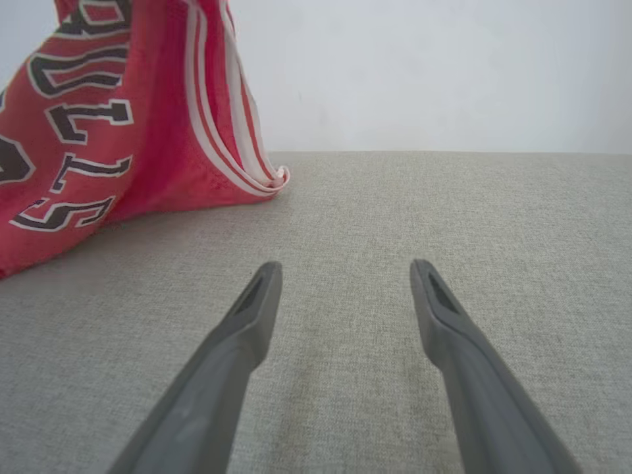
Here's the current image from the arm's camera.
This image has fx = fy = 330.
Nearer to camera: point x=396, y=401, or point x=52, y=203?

Going with point x=396, y=401.

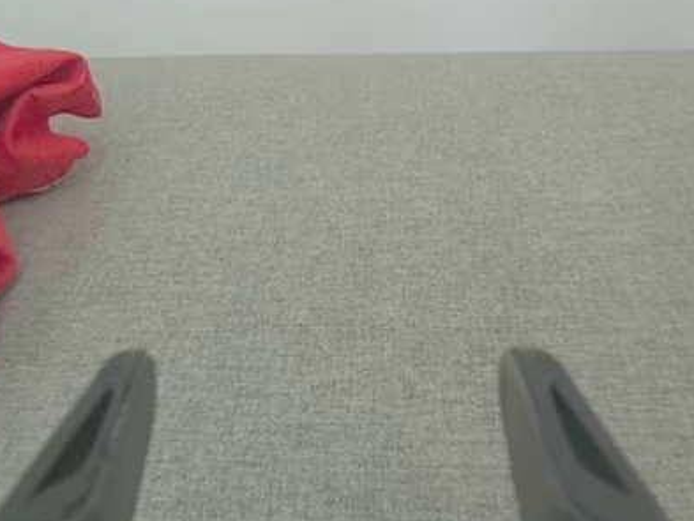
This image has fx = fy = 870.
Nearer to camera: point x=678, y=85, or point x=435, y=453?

Going with point x=435, y=453.

